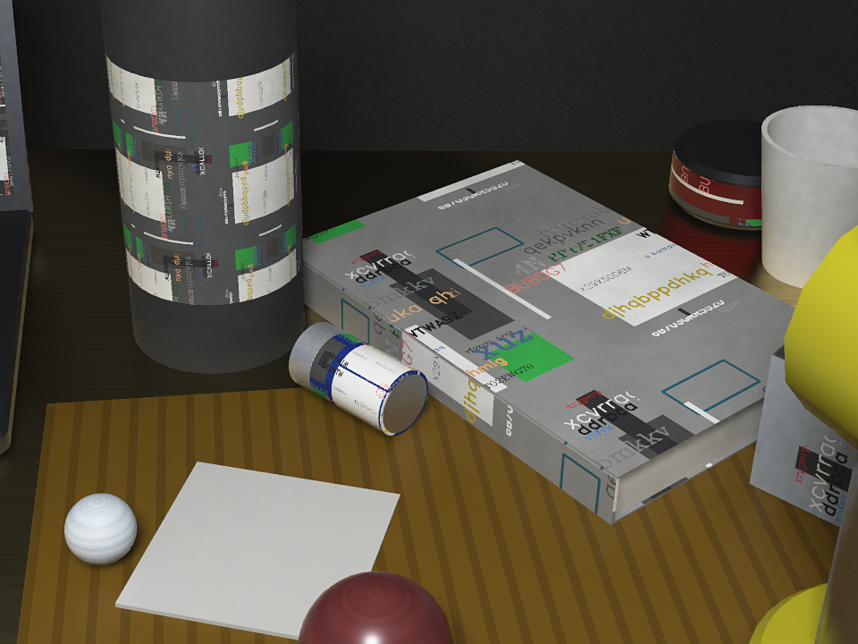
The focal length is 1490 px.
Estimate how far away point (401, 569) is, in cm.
62.0
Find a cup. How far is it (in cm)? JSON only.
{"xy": [807, 187], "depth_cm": 77.7}
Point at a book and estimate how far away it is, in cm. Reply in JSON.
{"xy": [558, 330], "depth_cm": 72.9}
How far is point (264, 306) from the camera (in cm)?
72.7
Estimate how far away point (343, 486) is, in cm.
66.2
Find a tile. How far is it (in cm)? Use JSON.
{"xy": [256, 548], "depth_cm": 62.6}
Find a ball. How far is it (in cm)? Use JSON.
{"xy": [100, 529], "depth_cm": 60.1}
